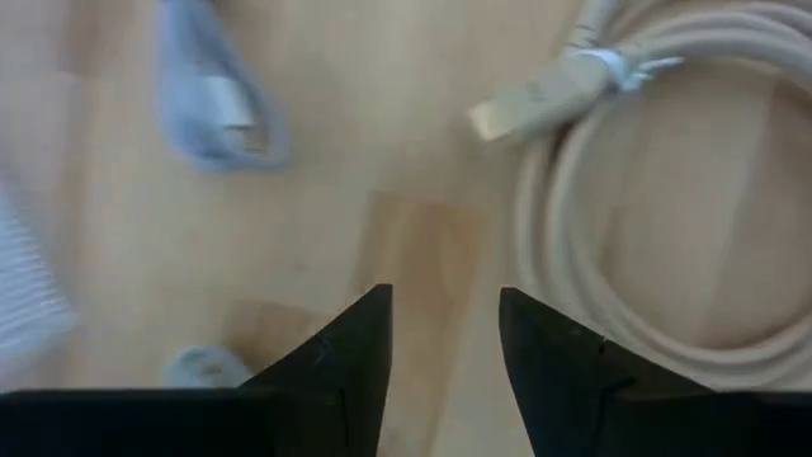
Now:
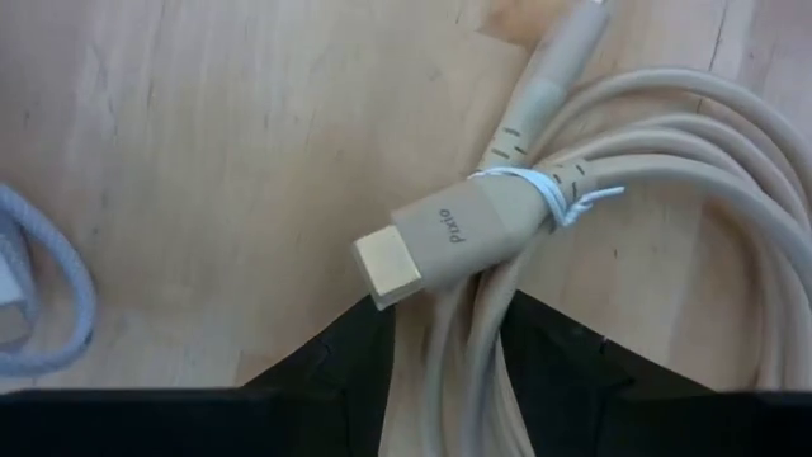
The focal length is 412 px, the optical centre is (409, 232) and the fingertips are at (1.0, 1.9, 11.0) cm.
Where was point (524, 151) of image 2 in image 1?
[595, 42]
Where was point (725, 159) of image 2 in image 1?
[786, 30]
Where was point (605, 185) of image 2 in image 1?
[664, 56]
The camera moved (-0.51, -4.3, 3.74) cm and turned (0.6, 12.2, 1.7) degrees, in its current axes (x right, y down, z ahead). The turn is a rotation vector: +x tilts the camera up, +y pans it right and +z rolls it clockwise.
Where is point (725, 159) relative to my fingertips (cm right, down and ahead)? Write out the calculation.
In image 1: (786, 30)
Lens distortion: small
Corrected for the turn = (786, 30) rotated by (-0.6, -12.2, -1.7) degrees = (643, 56)
Parallax in y = 56 - 159 = -103 px
Pixels from centre = 56 - 232 = -176 px
Depth = (focal length × move down - pixels from centre × move ahead) / parallax = (412 × (-4.3) - (-176) × 3.74) / (-103) = (-1771.6 - (-658.24)) / (-103) = -1113.36 / (-103) = 10.8 cm
Right of the camera = (x - centre x) × depth / focal length = (725 - 409) × 10.8 / 412 = 8.3 cm
Down from the camera = (y - centre y) × depth / focal length = (159 - 232) × 10.8 / 412 = -1.9 cm
From the fingertips = (right, down, depth) - fingertips = (8.3, -1.9, 10.8) - (1.0, 1.9, 11.0) = (7.3, -3.8, -0.2) cm
Would closing now pinch that exact spot? no
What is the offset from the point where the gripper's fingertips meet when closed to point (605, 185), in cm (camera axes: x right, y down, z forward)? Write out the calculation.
In image 1: (664, 56)
Lens distortion: small
Corrected for the turn = (664, 56) rotated by (-0.6, -12.2, -1.7) degrees = (550, 72)
Parallax in y = 72 - 185 = -113 px
Pixels from centre = 72 - 232 = -160 px
Depth = (focal length × move down - pixels from centre × move ahead) / parallax = (412 × (-4.3) - (-160) × 3.74) / (-113) = (-1771.6 - (-598.4)) / (-113) = -1173.2 / (-113) = 10.4 cm
Right of the camera = (x - centre x) × depth / focal length = (605 - 409) × 10.4 / 412 = 4.9 cm
Down from the camera = (y - centre y) × depth / focal length = (185 - 232) × 10.4 / 412 = -1.2 cm
From the fingertips = (right, down, depth) - fingertips = (4.9, -1.2, 10.4) - (1.0, 1.9, 11.0) = (3.9, -3.1, -0.6) cm
Would closing now pinch that exact spot? no
